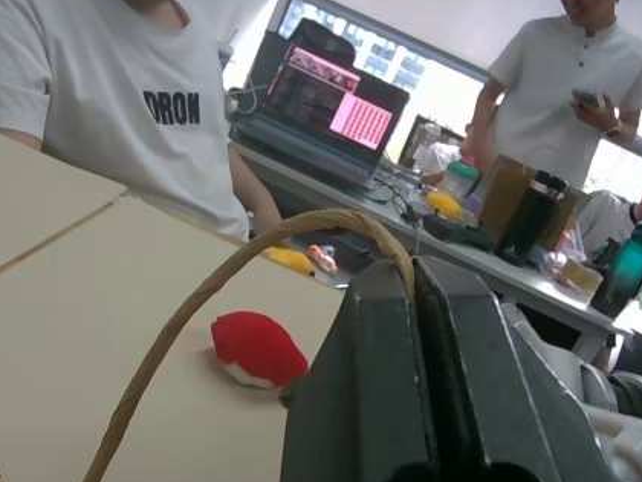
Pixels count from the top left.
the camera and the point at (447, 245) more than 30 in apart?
Yes.
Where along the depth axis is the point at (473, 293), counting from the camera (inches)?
3.1 in.
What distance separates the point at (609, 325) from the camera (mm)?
1175 mm.
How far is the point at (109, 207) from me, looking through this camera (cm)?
64.2 cm.
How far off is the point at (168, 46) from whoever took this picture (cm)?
96.2 cm.
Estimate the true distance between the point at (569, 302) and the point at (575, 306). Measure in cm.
1.5 cm.
